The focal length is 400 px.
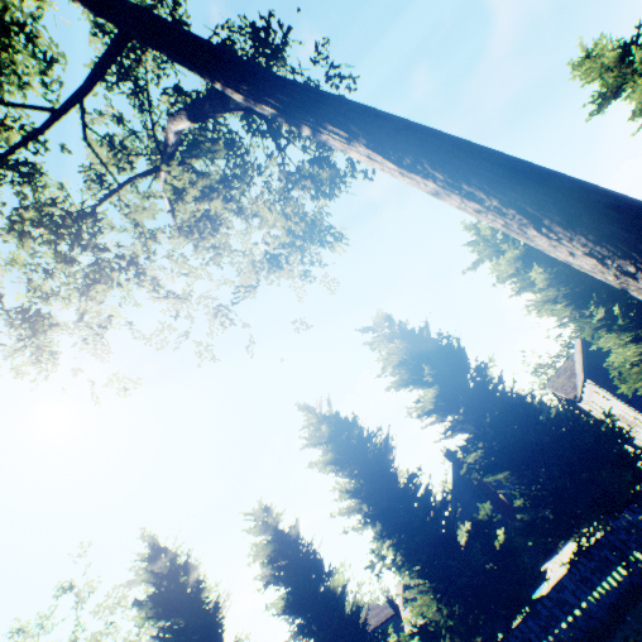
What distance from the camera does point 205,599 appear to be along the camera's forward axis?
17400mm

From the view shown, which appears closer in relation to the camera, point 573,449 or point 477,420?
point 573,449

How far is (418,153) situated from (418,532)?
45.3 ft

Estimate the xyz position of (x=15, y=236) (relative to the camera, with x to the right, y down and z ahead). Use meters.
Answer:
(-8.57, -2.34, 11.77)

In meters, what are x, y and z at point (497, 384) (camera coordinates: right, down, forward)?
(6.69, 2.44, 15.01)

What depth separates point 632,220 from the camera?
9.24ft

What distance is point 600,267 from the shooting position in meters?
2.95

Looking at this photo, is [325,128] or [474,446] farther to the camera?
[474,446]

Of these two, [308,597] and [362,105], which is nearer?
[362,105]

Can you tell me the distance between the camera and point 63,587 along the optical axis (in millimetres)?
28673

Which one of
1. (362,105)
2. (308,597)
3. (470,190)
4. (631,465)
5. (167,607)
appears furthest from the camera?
(167,607)

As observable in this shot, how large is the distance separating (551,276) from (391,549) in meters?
12.0

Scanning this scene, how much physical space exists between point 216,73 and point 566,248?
16.6 ft

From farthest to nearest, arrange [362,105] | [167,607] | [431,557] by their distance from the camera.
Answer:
[167,607], [431,557], [362,105]

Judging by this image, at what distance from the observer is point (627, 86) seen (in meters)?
17.3

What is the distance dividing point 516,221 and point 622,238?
0.75 m

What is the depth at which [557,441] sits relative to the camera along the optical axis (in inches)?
480

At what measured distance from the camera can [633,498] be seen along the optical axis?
11337 mm

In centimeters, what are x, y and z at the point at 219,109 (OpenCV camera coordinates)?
(-159, -333, 662)

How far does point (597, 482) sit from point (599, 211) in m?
11.5

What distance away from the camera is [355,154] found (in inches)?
176

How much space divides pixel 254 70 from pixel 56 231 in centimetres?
929

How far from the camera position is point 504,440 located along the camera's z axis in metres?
13.4
